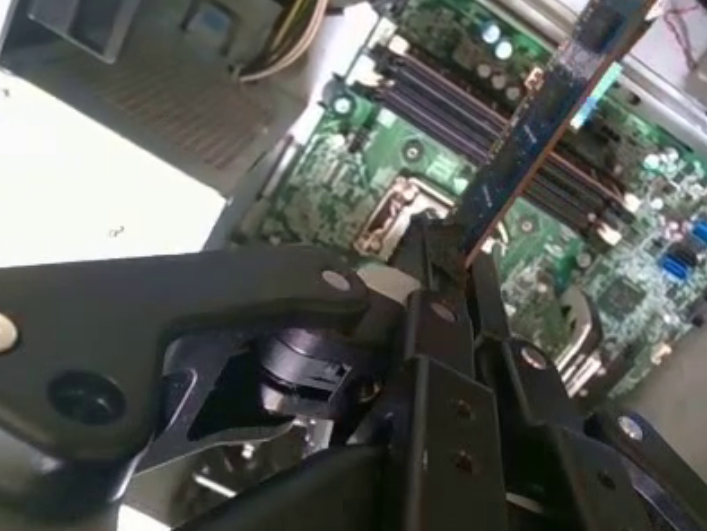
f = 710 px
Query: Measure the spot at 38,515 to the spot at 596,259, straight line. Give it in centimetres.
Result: 36.5 cm
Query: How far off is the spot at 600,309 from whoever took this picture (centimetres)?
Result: 40.3 cm
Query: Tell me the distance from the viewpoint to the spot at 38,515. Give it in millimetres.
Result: 67 mm
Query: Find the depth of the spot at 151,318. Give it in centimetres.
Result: 8.4 cm
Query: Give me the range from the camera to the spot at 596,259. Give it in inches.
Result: 15.4 in
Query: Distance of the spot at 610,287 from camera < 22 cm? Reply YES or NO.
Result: NO
